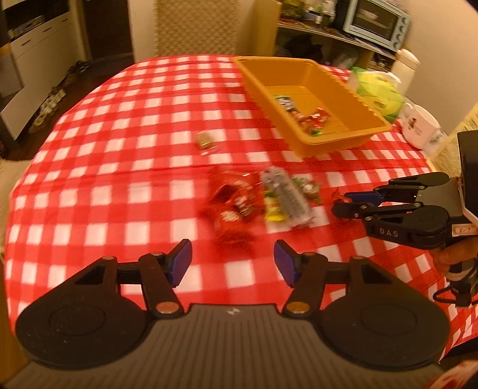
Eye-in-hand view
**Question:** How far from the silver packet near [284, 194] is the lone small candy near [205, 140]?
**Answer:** about 14.3 cm

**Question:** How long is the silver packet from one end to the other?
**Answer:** about 7.9 cm

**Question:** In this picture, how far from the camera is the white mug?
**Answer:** about 36.4 cm

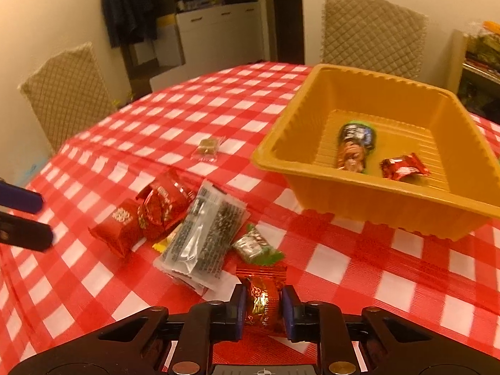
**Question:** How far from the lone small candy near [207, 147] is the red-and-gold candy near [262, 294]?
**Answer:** about 21.8 cm

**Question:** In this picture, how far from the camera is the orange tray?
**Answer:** about 18.9 cm

